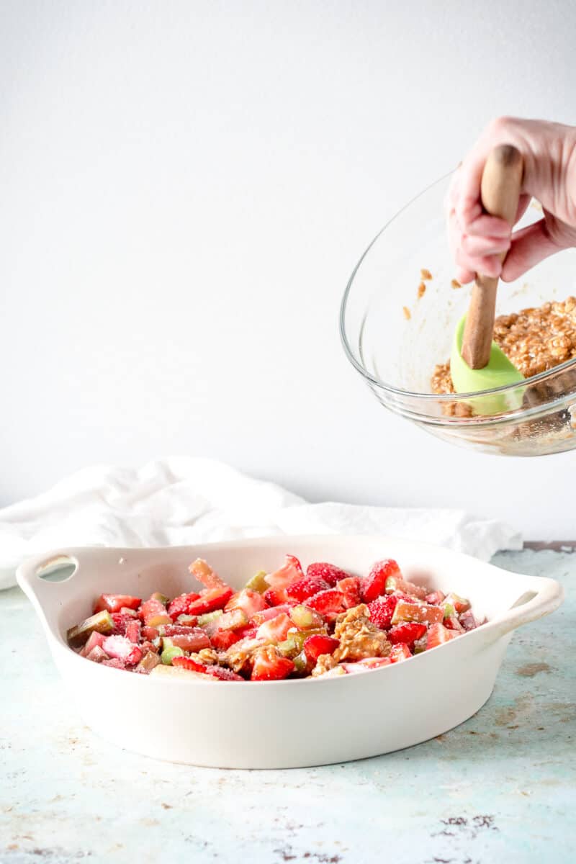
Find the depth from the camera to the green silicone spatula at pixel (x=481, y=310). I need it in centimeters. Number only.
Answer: 90.2
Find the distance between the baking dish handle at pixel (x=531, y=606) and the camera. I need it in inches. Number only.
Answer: 35.6
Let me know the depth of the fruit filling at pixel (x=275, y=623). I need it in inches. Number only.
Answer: 38.4
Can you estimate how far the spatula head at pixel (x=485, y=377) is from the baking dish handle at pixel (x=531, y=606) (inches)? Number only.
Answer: 5.9
